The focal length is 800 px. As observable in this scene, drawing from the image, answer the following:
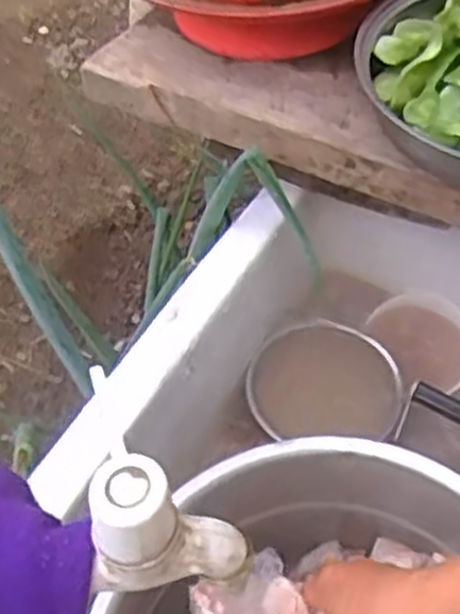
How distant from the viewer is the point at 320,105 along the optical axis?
639 mm

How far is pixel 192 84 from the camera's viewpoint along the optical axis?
2.191 feet

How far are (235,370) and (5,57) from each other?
1.43 m

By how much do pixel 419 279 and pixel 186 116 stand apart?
10.65 inches

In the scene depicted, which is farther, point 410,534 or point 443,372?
point 443,372

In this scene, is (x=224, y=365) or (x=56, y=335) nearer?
(x=224, y=365)

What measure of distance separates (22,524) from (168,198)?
140.3 cm

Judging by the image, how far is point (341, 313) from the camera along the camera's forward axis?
0.75 metres

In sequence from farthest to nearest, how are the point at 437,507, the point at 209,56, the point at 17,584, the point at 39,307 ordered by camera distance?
the point at 39,307 → the point at 209,56 → the point at 437,507 → the point at 17,584

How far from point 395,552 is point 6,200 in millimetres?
1222

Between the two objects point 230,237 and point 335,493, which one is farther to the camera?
point 230,237

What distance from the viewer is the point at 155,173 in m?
1.66

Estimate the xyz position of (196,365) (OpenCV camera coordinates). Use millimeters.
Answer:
(-25, 45, 630)

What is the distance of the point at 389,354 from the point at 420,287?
0.274 feet

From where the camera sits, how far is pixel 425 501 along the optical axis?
0.54 m

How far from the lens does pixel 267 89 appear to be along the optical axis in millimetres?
660

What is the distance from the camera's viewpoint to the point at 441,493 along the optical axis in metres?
0.53

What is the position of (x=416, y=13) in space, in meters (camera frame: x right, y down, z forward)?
(0.161, -0.254, 0.665)

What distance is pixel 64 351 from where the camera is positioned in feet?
2.69

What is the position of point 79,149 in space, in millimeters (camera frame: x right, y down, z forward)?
(-321, -340, 1731)

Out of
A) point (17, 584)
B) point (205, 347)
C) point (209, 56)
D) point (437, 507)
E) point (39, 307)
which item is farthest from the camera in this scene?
point (39, 307)

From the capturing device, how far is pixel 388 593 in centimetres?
42.4

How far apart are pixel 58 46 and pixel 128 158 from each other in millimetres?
396
